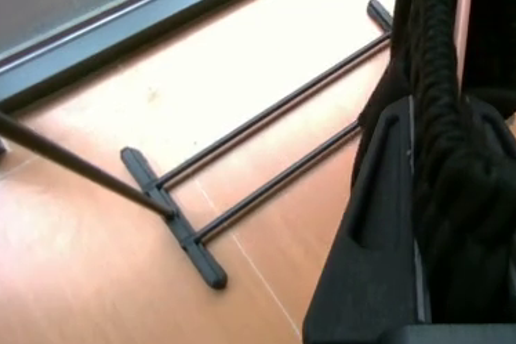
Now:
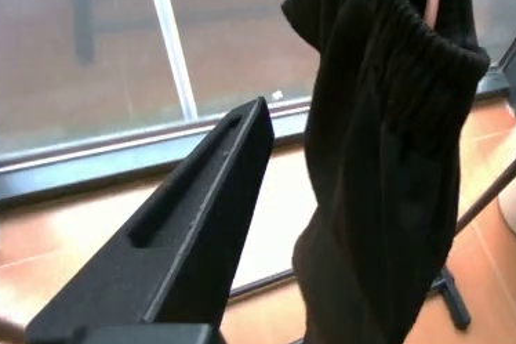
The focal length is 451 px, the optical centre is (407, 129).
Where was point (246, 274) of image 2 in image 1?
[246, 114]
